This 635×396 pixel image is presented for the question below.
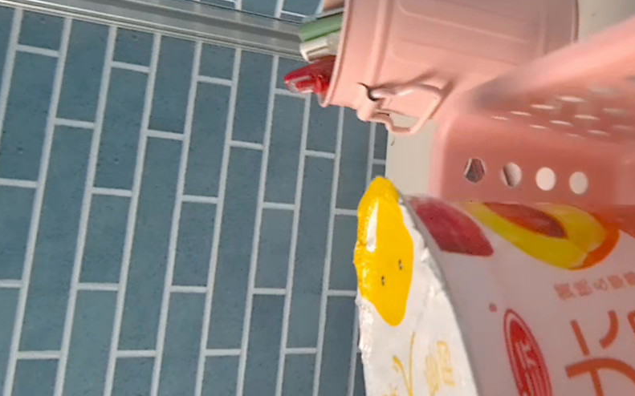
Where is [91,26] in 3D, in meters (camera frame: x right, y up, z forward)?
(-0.229, 0.175, 0.672)

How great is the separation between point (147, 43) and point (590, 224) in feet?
2.050

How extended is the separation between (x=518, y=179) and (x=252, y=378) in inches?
20.92

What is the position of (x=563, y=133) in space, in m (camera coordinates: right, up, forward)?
(0.090, 0.022, 0.184)

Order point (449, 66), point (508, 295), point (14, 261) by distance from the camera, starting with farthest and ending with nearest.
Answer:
1. point (14, 261)
2. point (449, 66)
3. point (508, 295)

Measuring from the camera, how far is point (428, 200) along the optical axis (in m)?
0.117

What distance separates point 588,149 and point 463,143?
0.052 m

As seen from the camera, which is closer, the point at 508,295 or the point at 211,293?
the point at 508,295

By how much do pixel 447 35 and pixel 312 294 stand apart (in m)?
0.478

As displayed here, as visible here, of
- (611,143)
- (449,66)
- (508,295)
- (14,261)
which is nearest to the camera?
(508,295)

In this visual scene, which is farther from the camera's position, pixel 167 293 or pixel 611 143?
pixel 167 293

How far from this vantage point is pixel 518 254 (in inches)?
4.37

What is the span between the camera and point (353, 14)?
239 mm

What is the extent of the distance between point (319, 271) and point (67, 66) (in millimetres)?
335

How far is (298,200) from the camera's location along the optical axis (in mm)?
685

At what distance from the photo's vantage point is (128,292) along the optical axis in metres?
0.661

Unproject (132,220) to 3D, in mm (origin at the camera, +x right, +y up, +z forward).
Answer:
(-184, -21, 666)

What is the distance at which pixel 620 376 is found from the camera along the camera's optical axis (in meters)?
0.105

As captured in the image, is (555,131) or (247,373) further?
(247,373)

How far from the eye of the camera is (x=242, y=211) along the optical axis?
677mm

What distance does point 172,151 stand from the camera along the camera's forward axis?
26.49 inches

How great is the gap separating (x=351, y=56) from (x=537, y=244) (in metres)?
0.154

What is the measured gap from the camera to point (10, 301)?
65.0 centimetres
